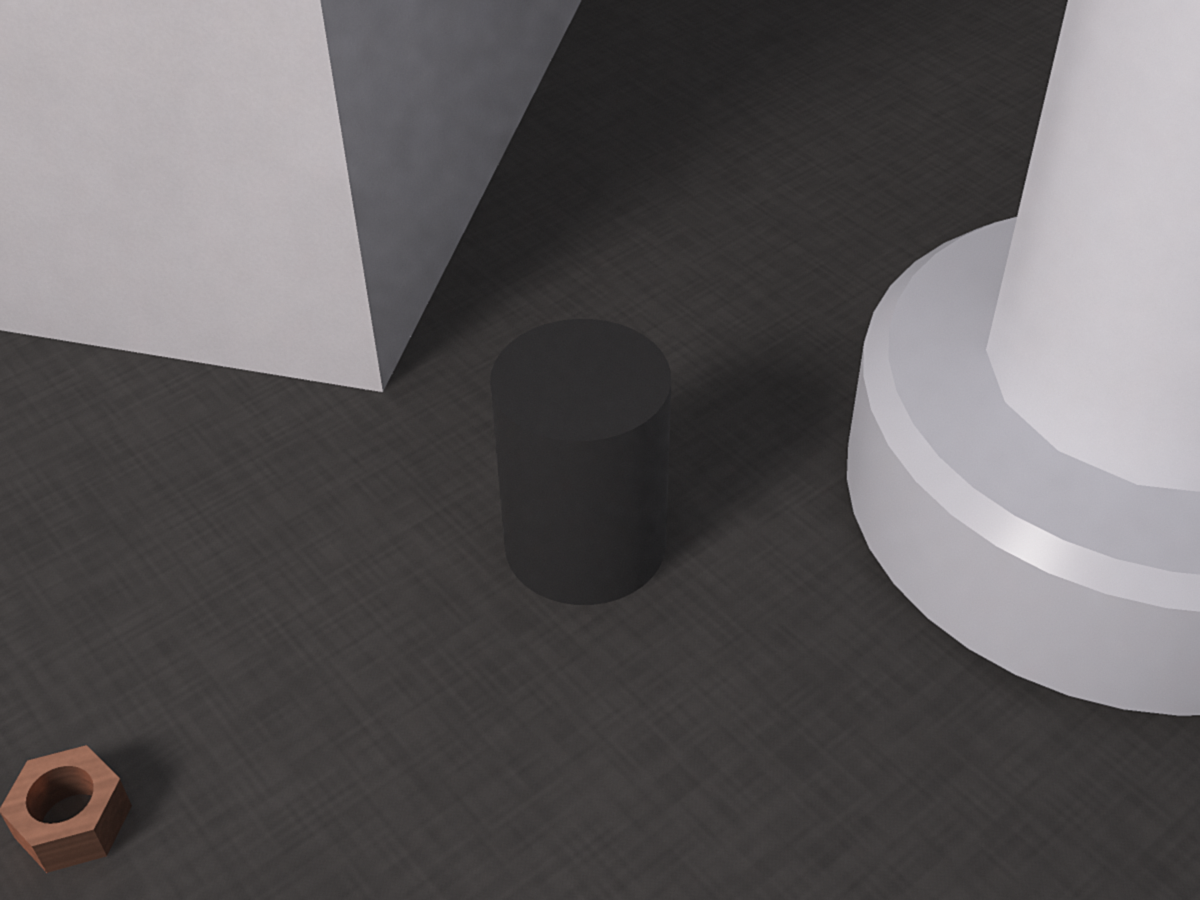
(1) Of the surface at (1002, 850) and the surface at (478, 39), which lies nearer to the camera?
Solution: Of the surface at (1002, 850) and the surface at (478, 39), the lower depth value goes to the surface at (1002, 850).
(2) Please give distance of the surface at (478, 39) from the nut seen at (56, 786). No need to be exact.
Solution: The distance separating the surface at (478, 39) and the nut seen at (56, 786) is roughly 19 centimeters.
(3) Distance of the surface at (1100, 627) from the lens? No need to be exact.
Solution: The distance from the camera to the surface at (1100, 627) comes out to 23 centimeters.
(4) Of the surface at (214, 217) and the nut seen at (56, 786), which sits deeper in the scene?
Solution: When the surface at (214, 217) and the nut seen at (56, 786) are compared by camera distance, the farther is the surface at (214, 217).
(5) Give me the range from the camera to the surface at (1192, 241). No need to be exact.
Solution: The camera is separated from the surface at (1192, 241) by 21 centimeters.
(6) Camera-to-surface at (485, 389) range? No need to be exact.
Solution: Relative to the camera, the surface at (485, 389) sits at a depth of 31 centimeters.
(7) What's the range from the camera to the surface at (1099, 658)? No need to be exact.
Solution: Along the camera's viewing axis, the surface at (1099, 658) is 24 centimeters out.
